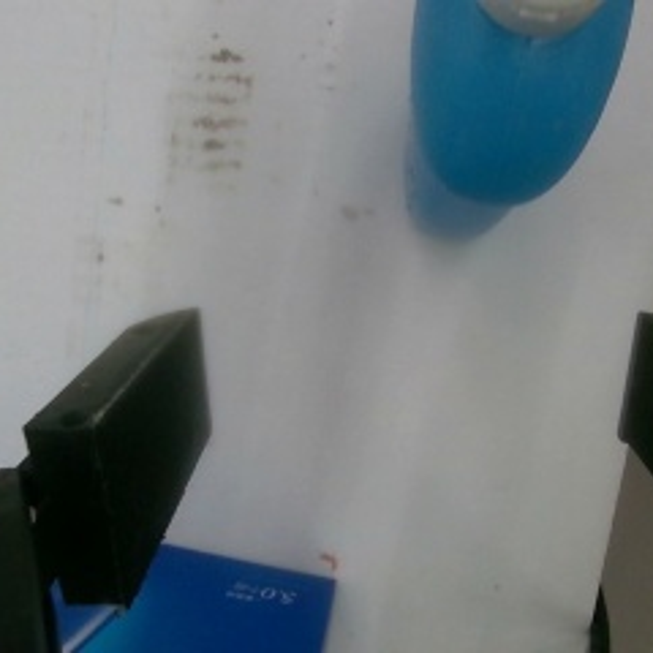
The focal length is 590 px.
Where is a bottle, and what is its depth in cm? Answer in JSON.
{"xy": [515, 58], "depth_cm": 13.0}
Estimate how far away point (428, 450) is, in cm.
31.3
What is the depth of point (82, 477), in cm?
7.1
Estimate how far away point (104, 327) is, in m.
0.319
